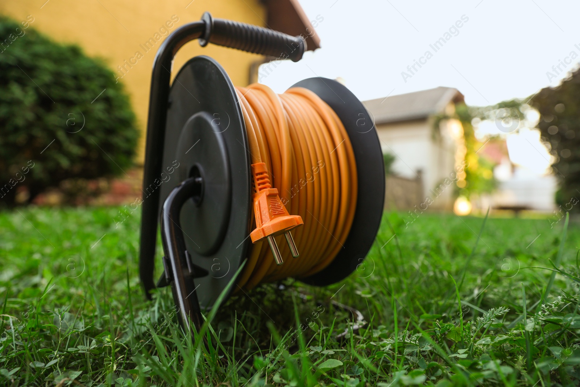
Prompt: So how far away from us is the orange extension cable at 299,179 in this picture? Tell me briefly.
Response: 38.9 centimeters.

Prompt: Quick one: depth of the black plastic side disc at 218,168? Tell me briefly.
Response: Depth: 37.6 centimeters.

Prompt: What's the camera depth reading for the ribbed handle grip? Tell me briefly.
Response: 43.1 centimeters, roughly.

